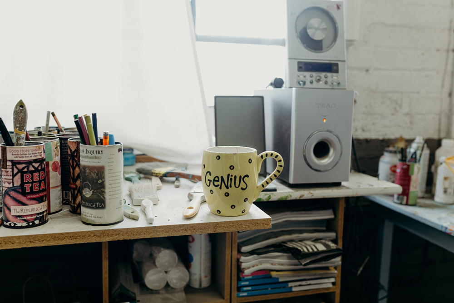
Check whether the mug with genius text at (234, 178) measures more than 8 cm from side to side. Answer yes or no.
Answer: Yes.
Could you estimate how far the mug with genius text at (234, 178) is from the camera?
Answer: 63.3 cm.
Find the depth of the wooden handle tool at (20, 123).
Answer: 60.3 cm.
